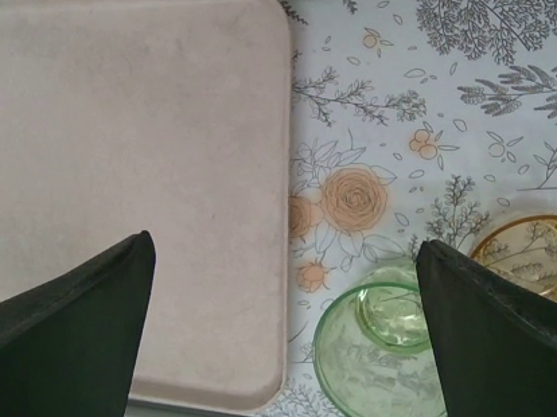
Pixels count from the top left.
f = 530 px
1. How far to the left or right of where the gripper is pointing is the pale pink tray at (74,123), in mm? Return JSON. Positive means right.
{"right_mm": -147}
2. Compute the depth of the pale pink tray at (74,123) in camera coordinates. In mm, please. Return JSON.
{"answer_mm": 361}
